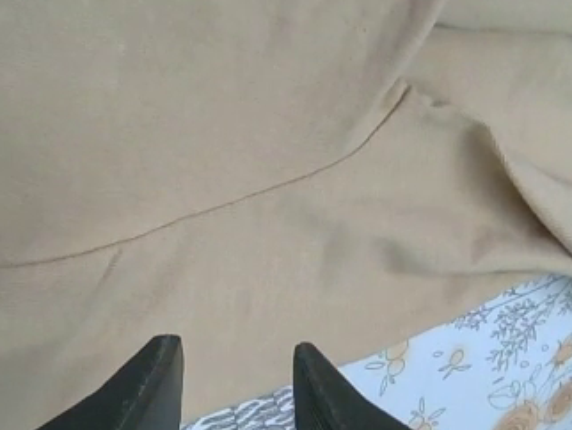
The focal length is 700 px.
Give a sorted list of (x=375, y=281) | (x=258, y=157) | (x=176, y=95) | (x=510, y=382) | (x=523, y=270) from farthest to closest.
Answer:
1. (x=510, y=382)
2. (x=523, y=270)
3. (x=375, y=281)
4. (x=258, y=157)
5. (x=176, y=95)

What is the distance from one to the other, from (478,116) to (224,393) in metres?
0.140

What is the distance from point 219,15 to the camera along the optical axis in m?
0.181

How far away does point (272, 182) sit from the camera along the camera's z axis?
0.688 feet

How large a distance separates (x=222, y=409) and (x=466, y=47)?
0.156 meters

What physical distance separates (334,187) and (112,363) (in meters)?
0.088

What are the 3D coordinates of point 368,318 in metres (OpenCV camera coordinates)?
(0.031, 0.039, 0.260)

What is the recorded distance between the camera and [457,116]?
0.811 feet

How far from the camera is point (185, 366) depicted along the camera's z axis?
22.1 cm

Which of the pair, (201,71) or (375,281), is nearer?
(201,71)

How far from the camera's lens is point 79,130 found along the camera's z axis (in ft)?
0.565

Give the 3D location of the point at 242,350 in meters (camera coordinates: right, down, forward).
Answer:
(-0.015, 0.046, 0.233)

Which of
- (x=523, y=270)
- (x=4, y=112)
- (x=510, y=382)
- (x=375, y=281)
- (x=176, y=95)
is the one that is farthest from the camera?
(x=510, y=382)

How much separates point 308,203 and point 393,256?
0.156 feet

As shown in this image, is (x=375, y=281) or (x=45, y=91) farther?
(x=375, y=281)

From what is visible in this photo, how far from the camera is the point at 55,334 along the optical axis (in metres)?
0.189

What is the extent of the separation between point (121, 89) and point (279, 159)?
0.053 meters

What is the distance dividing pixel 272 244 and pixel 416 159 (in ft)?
0.205

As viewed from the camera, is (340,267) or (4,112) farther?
(340,267)

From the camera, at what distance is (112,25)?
168 millimetres

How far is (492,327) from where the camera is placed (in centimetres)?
33.4

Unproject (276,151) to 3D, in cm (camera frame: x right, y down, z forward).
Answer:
(-0.3, -1.8, 20.6)

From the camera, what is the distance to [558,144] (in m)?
0.307
